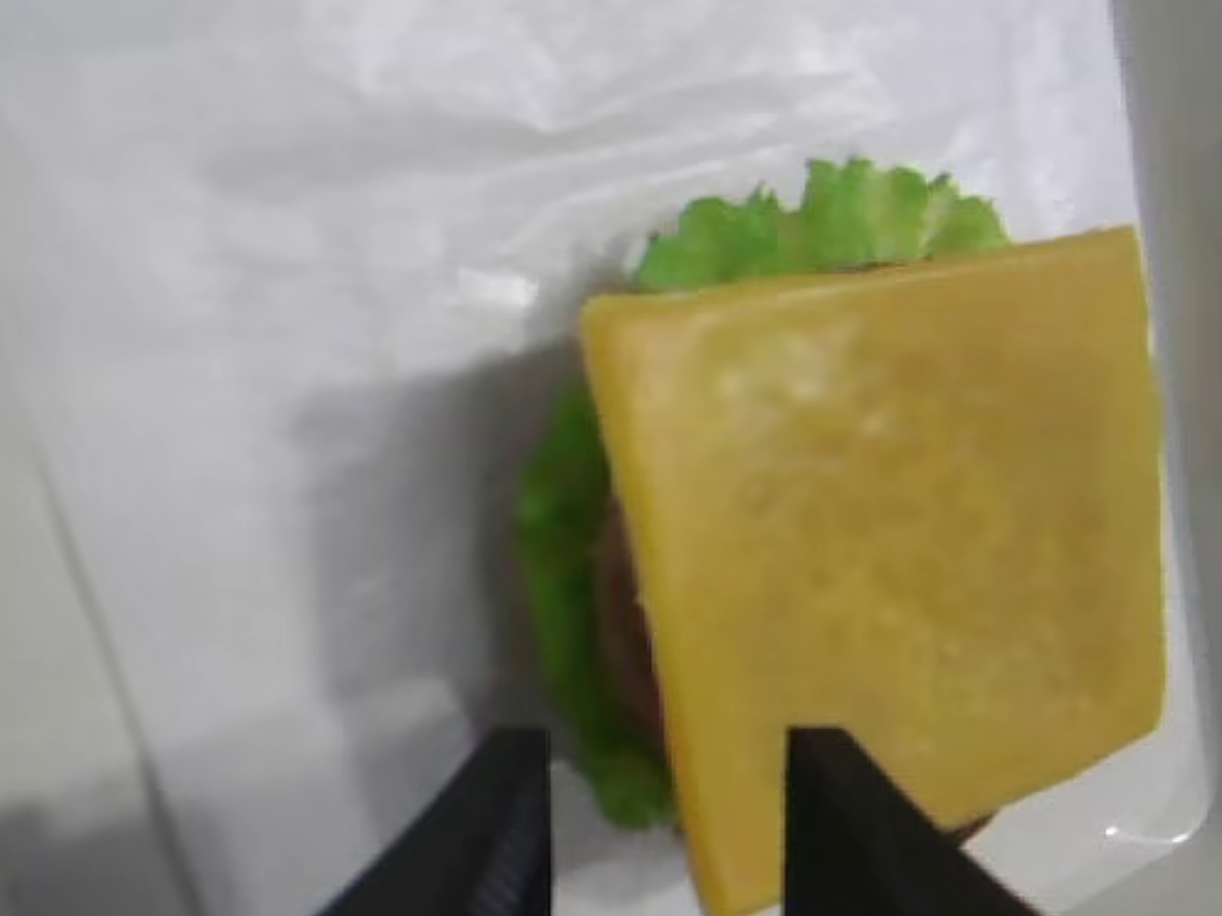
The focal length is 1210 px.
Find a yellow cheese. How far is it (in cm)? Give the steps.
Pixel: (887, 475)
Endpoints: (855, 275), (965, 822)
Size in pixels = √((965 − 855)² + (822 − 275)²) = 558 px
True size ≈ 8.1 cm
Depth = focal length × true size / size in pixels = 1210 × 8.1 / 558 = 17.6 cm
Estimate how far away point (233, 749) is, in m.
0.174
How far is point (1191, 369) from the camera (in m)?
0.250
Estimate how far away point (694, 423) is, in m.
0.151
